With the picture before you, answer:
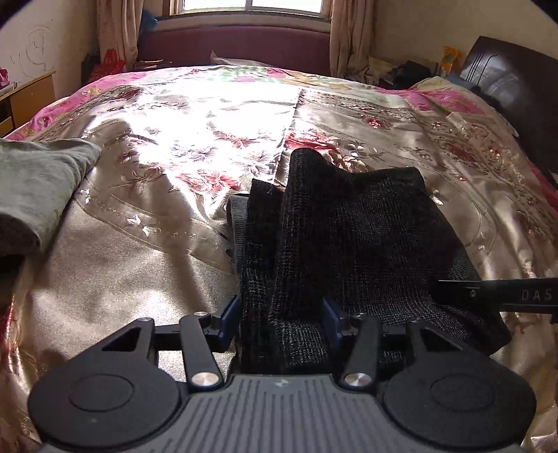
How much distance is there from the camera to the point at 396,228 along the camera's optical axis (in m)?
0.210

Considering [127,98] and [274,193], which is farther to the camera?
[127,98]

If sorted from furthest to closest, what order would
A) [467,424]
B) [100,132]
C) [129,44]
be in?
[129,44], [100,132], [467,424]

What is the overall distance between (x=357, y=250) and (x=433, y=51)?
6.998 feet

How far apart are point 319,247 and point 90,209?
23.6cm

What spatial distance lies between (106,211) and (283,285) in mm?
203

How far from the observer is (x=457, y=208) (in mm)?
331

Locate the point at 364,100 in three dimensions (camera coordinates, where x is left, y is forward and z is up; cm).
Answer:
(-27.4, 72.0, 45.7)

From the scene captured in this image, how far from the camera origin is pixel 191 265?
0.627 ft

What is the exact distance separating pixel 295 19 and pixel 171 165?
85.89 inches

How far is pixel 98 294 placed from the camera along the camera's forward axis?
0.160 metres

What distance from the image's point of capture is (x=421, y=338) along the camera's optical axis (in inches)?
2.92

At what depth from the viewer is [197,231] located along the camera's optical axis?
0.216 metres

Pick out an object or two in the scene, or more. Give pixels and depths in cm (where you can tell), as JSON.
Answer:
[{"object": "dark headboard", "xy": [517, 87]}, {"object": "shiny floral bedspread", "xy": [167, 139], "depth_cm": 36.0}, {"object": "folded grey-green cloth", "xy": [38, 184]}, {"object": "wooden desk", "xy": [31, 94]}]

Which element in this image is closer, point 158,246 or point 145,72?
point 158,246

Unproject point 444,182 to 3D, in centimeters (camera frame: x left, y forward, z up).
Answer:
(-29.4, 38.8, 10.7)

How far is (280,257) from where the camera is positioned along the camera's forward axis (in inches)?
6.28

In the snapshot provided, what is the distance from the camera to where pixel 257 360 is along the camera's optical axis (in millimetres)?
130
